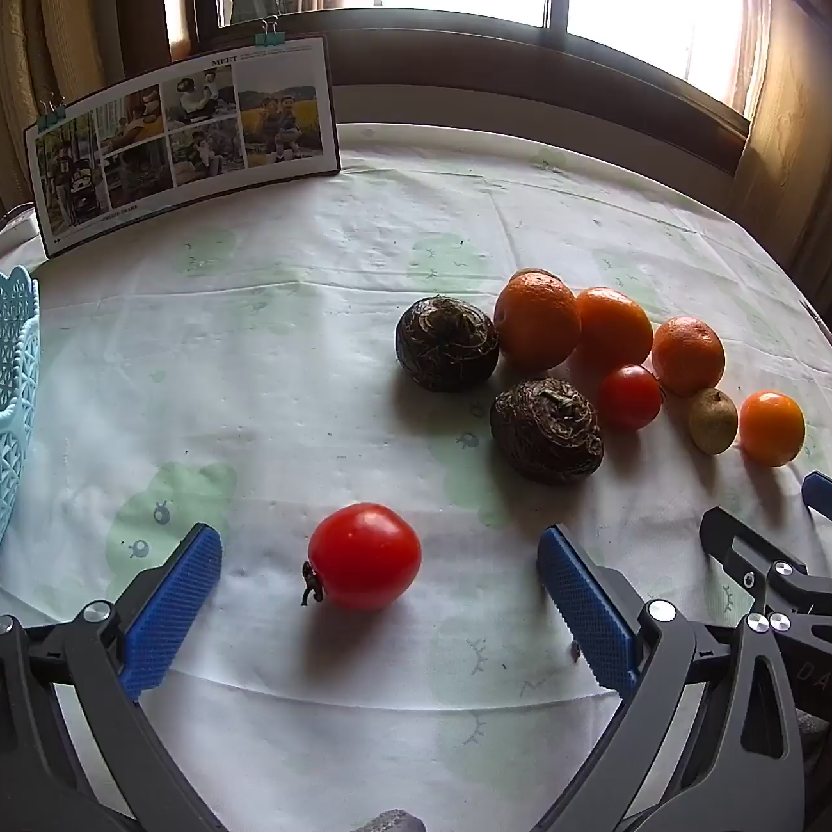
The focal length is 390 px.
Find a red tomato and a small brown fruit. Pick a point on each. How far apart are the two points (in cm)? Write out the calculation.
Red tomato: pixel (365, 555), depth: about 8.9 cm
Small brown fruit: pixel (712, 421), depth: about 12.0 cm
Offset across the image: about 14.6 cm
Depth offset = 12.0 - 8.9 = 3.1 cm
Distance = sqrt(offset across the image^2 + depth offset^2) = sqrt(14.6^2 + 3.1^2) = 14.9 cm
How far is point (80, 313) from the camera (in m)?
0.192
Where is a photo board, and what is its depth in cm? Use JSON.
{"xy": [183, 138], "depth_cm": 24.5}
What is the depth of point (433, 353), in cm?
14.0
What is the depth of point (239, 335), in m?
0.170
